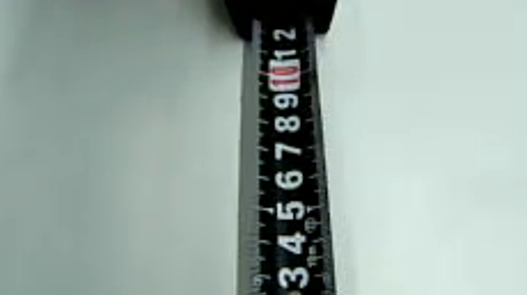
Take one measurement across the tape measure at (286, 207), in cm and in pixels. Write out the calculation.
Actual span ~ 2.4 cm
Opposite edges: (247, 211), (327, 204)
Apparent span = sqrt((327 - 247)**2 + (211 - 204)**2) = 80 px
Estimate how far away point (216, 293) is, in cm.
13.1
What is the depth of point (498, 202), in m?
0.145
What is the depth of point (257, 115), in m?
0.161
